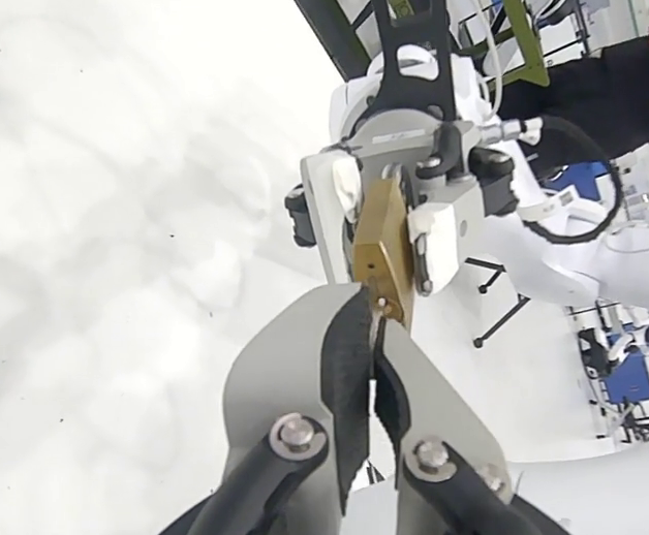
Prompt: Tell me the distance from the viewpoint to the spot at <253, 404>. [metres] Just the number.
Response: 0.096

Prompt: Give the depth of the key @ <381, 325> relative to the camera. [metres] Just the number.
Response: 0.124

Prompt: Report the depth difference of the spot at <494, 379> with respect to the lock @ <381, 253>. [metres] Just the number.
Response: 2.762

Prompt: Ranking the spot at <477, 329> and the spot at <268, 9> by distance from the camera, which comes out farther?
Response: spot at <477, 329>

Prompt: What depth would a depth sensor at the camera report for the spot at <124, 458>? [metres] Just the number.
Response: 0.280

